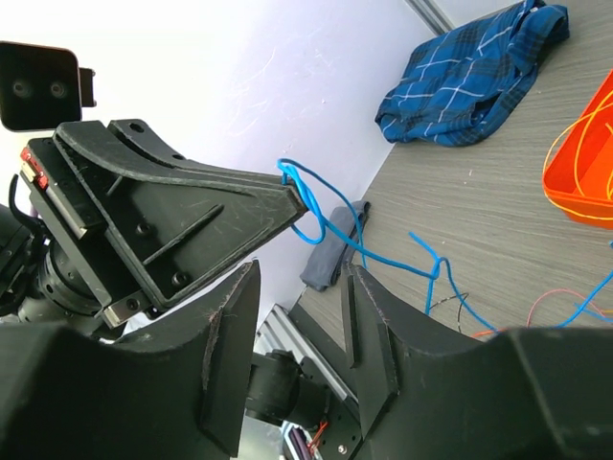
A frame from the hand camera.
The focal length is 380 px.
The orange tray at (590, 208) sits 333 mm from the gripper's fingertips.
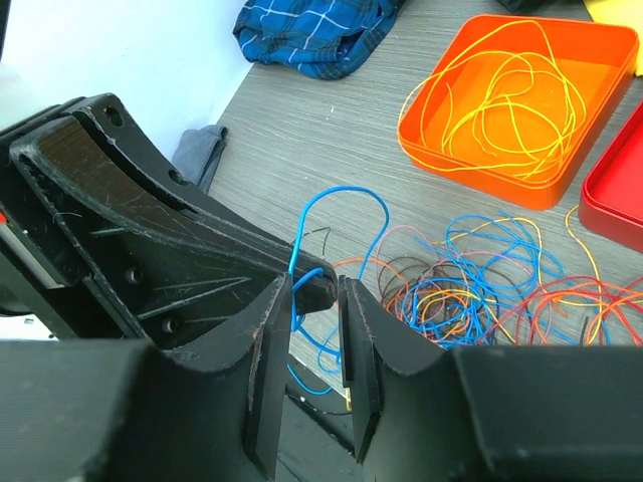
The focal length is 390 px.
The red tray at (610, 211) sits 305 mm from the gripper's fingertips.
